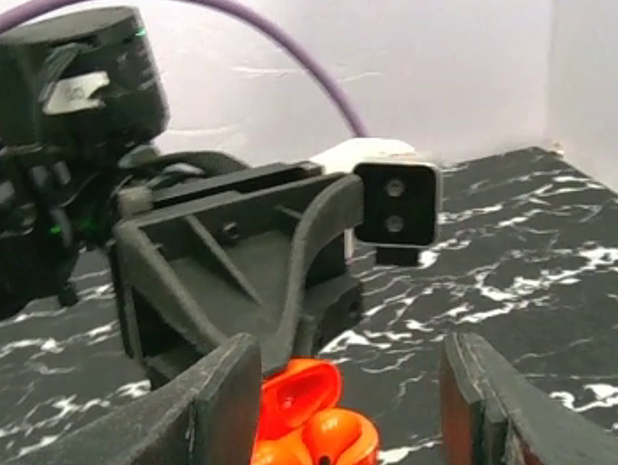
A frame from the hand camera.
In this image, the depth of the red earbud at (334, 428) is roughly 20 centimeters.
